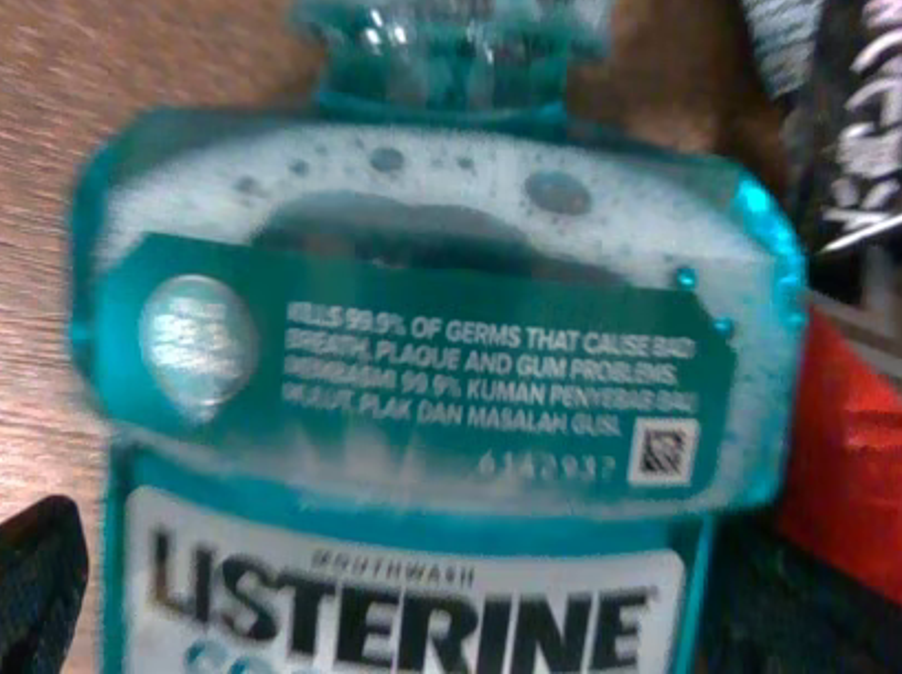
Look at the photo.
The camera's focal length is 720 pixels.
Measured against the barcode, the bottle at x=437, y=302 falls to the left in the image.
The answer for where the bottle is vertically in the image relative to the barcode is up.
